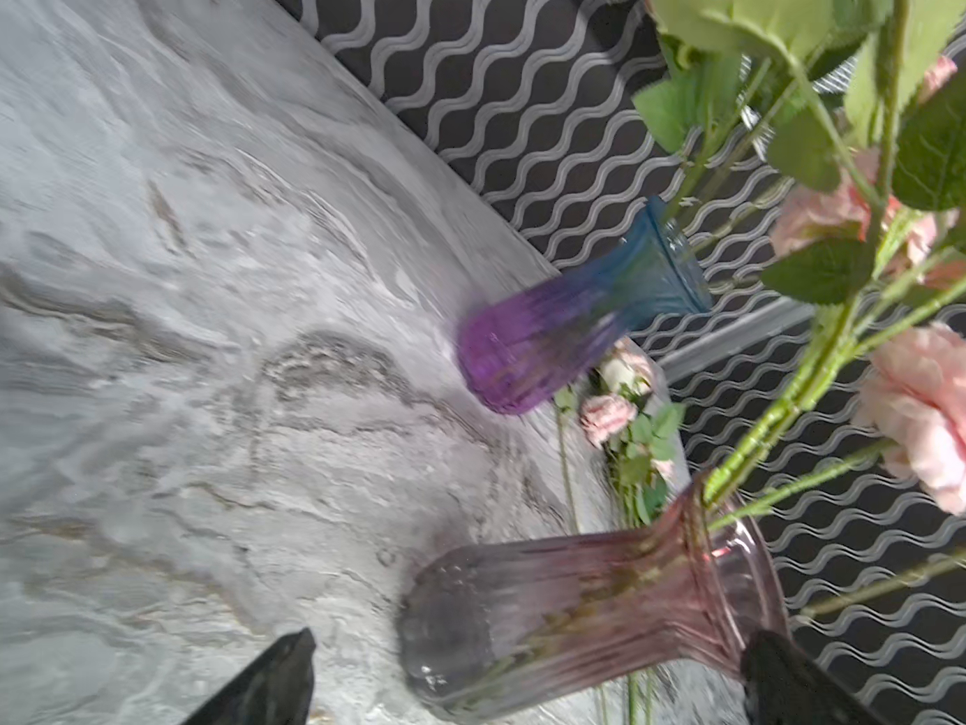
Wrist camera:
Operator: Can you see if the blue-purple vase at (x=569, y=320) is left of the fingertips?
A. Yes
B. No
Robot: B
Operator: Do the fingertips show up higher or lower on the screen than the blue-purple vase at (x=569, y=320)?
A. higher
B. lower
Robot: B
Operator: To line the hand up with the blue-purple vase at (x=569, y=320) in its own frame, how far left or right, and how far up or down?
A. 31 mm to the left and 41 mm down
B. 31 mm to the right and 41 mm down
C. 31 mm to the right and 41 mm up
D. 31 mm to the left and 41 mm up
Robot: B
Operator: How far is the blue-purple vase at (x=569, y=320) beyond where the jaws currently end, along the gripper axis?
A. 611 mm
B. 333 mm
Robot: B
